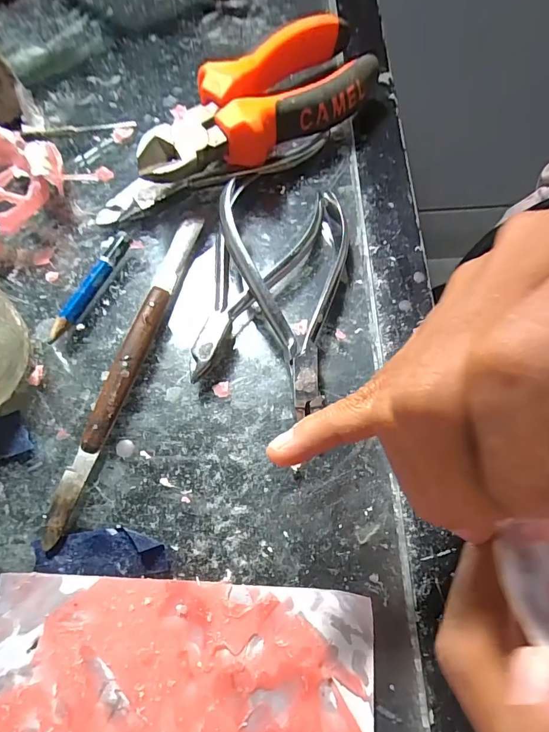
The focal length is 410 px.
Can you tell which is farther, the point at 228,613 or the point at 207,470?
the point at 207,470

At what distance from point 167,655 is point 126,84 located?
31.8cm

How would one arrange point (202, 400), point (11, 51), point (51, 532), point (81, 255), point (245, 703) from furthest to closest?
point (11, 51)
point (81, 255)
point (202, 400)
point (51, 532)
point (245, 703)

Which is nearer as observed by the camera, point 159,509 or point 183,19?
point 159,509

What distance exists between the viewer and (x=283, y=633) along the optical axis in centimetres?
14.4

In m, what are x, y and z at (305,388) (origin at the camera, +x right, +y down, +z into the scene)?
(0.014, 0.013, 0.185)

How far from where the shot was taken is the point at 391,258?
0.234 m

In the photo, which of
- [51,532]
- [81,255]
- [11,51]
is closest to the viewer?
[51,532]

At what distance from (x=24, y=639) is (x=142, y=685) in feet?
0.161

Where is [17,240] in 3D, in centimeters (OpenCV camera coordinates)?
(-13.3, -6.0, 24.1)

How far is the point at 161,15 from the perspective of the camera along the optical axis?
32.7 cm

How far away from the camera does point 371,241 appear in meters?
0.240

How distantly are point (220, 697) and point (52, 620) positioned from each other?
71mm

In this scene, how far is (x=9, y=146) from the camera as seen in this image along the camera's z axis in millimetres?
254

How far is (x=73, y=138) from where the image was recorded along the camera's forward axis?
273mm

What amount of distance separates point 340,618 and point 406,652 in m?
0.030

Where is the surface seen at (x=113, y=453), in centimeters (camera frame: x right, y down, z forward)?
(-7.1, 4.1, 18.4)

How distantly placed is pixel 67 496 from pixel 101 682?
74 millimetres

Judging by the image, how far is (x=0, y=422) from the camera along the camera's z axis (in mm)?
191

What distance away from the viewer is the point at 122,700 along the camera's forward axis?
135mm

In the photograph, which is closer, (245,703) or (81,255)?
(245,703)

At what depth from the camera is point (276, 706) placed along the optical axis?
5.19 inches

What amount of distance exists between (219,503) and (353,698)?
0.306 ft
